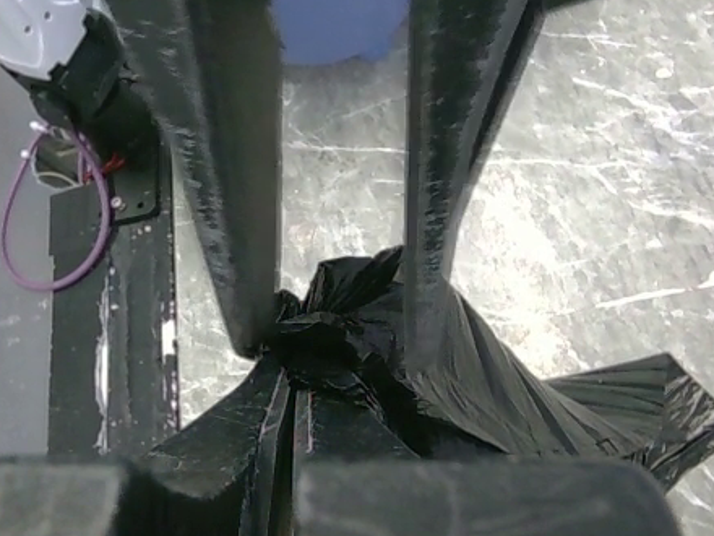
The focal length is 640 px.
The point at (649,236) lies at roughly 0.484 m from the camera.
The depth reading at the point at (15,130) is 0.654 m.
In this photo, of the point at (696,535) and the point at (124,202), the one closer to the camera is the point at (696,535).
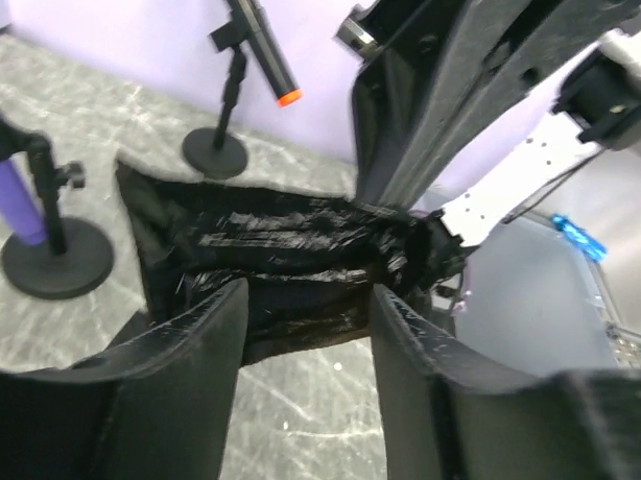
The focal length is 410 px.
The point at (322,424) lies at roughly 0.493 m from the camera.
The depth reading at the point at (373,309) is 0.131 m.
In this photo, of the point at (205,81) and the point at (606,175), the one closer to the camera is the point at (205,81).
